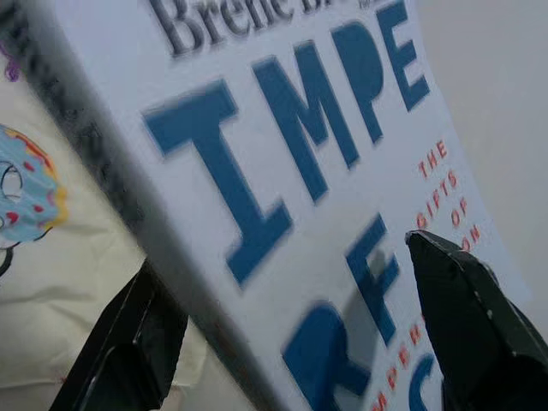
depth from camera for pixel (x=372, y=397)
10.8 cm
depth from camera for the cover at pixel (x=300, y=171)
9.2 cm
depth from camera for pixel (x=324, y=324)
9.4 cm
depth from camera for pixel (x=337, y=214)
10.3 cm
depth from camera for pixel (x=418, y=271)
9.3 cm
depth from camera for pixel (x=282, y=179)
9.1 cm
